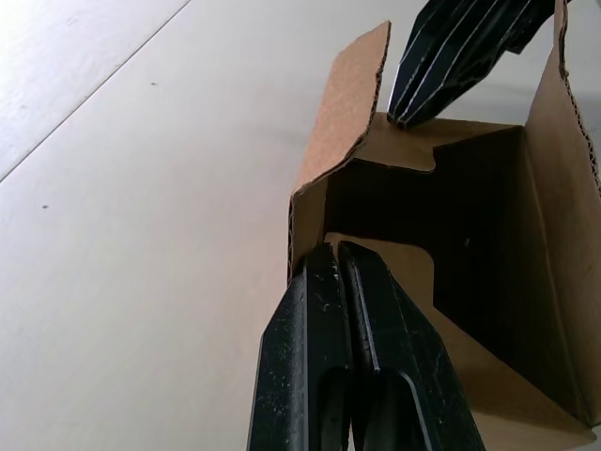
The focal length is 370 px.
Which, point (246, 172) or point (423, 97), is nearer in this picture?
point (423, 97)

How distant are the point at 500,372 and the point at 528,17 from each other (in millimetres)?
125

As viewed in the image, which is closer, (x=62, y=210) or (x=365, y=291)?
(x=365, y=291)

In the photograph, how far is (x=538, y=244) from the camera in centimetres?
10.9

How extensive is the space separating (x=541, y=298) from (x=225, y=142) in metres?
0.176

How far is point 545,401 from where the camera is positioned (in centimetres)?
8.6

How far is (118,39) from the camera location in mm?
283

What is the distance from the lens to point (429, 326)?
6.4 centimetres

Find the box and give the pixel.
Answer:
[488,235]

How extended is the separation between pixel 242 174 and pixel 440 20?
0.392 ft

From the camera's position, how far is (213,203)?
19.2cm

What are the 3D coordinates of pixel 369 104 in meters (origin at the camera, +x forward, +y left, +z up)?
(0.075, -0.014, 0.024)

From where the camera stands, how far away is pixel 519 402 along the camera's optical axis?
0.281ft

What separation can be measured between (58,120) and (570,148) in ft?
0.848

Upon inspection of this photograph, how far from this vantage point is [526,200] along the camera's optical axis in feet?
0.396

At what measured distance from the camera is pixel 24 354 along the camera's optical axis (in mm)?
141

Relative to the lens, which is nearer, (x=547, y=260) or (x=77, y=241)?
(x=547, y=260)

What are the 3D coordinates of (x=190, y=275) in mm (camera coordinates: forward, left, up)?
(166, 50, -23)
